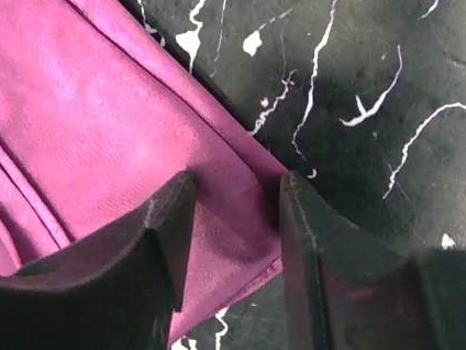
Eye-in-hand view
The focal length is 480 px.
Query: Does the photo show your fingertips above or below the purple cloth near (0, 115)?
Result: Below.
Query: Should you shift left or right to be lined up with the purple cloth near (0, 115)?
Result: left
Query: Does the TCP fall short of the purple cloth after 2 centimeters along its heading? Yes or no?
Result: Yes.
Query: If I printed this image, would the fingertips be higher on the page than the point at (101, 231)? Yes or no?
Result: Yes.
